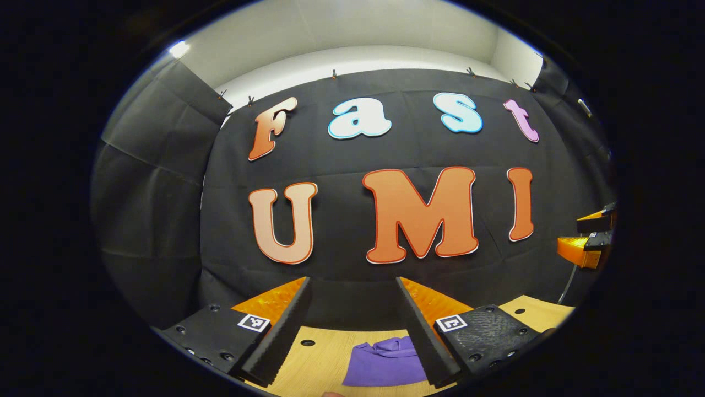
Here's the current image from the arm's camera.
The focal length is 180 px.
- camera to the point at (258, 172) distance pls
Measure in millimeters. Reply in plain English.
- Its depth is about 665 millimeters.
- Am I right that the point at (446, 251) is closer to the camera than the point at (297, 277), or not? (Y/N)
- Y
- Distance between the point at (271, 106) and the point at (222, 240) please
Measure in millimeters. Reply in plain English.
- Just about 797 millimeters.
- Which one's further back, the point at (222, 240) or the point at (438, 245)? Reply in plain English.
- The point at (222, 240) is further.
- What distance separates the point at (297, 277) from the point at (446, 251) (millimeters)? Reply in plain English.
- ~524 millimeters
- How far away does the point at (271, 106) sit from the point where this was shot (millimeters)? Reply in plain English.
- 728 millimeters from the camera.
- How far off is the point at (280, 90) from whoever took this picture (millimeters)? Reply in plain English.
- Depth: 785 millimeters.
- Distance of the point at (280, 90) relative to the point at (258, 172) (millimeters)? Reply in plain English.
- Looks like 638 millimeters.
